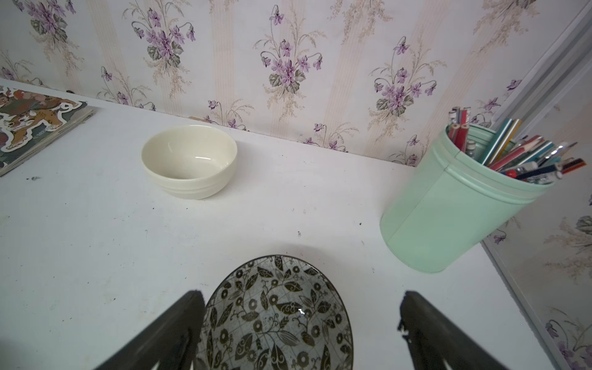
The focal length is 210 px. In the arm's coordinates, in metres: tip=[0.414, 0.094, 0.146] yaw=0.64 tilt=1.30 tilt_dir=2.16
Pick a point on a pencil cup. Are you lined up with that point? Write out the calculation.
Pencil cup: pixel (457, 199)
Going straight down, the gripper lands at: (274, 362)
Offset right in the image ≈ 0.163 m
Offset up in the image ≈ 0.109 m
Image right, in the arm's axes = (cos(yaw), sin(yaw)) = (cos(0.64), sin(0.64)) = (0.802, 0.597)
Image up, in the arm's axes = (-sin(yaw), cos(yaw)) = (-0.597, 0.802)
Move = offset right · image right + offset up · image up = 0.163 · (0.802, 0.597) + 0.109 · (-0.597, 0.802) = (0.066, 0.185) m
New position = tip + move = (0.414, 0.094) + (0.066, 0.185) = (0.480, 0.279) m
Length of the move = √(0.066² + 0.185²) = 0.196 m
Lined up (within 0.02 m)? 0.196 ≥ 0.02, so no
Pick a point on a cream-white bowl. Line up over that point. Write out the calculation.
Cream-white bowl: pixel (190, 154)
Going straight down, the gripper lands at: (274, 362)
Offset right in the image ≈ -0.156 m
Offset up in the image ≈ 0.232 m
Image right, in the arm's axes = (cos(yaw), sin(yaw)) = (cos(0.64), sin(0.64)) = (0.802, 0.597)
Image up, in the arm's axes = (-sin(yaw), cos(yaw)) = (-0.597, 0.802)
Move = offset right · image right + offset up · image up = -0.156 · (0.802, 0.597) + 0.232 · (-0.597, 0.802) = (-0.264, 0.093) m
New position = tip + move = (0.414, 0.094) + (-0.264, 0.093) = (0.150, 0.187) m
Length of the move = √((-0.264)² + 0.093²) = 0.280 m
Lined up before the move (within 0.02 m)? 0.280 ≥ 0.02, so no
